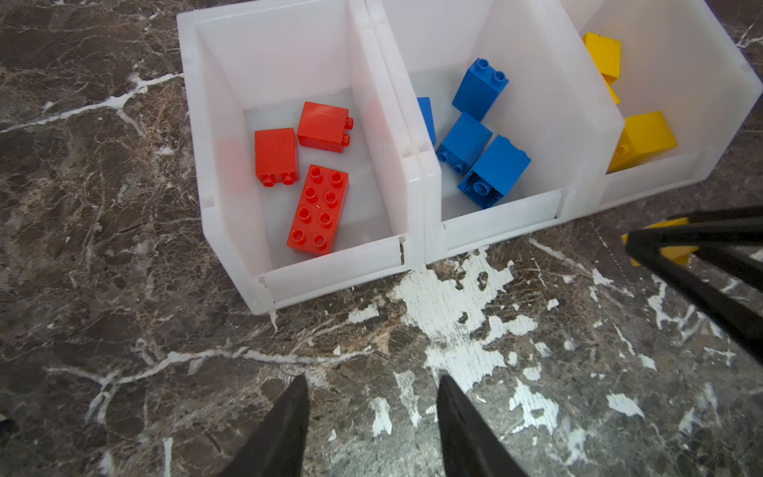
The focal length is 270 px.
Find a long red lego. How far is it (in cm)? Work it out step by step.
Location: (327, 183)
Endpoints: (307, 252), (330, 169)
Apparent size = sqrt((330 - 307)^2 + (252 - 169)^2) = 86 px
Real size: about 6.4 cm
Depth = focal length * real size / apparent size = 270 * 6.4 / 86 = 20.1 cm
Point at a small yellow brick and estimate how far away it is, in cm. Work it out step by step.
Location: (605, 48)
Endpoints: (598, 35), (620, 75)
Apparent size = sqrt((620 - 598)^2 + (75 - 35)^2) = 46 px
Real size: about 4.1 cm
Depth = focal length * real size / apparent size = 270 * 4.1 / 46 = 24.1 cm
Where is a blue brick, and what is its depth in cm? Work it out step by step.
Location: (483, 83)
Endpoints: (463, 78), (495, 100)
Apparent size = sqrt((495 - 463)^2 + (100 - 78)^2) = 39 px
Real size: about 3.1 cm
Depth = focal length * real size / apparent size = 270 * 3.1 / 39 = 21.5 cm
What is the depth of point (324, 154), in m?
0.236
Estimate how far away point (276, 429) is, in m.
0.069
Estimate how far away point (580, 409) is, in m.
0.199
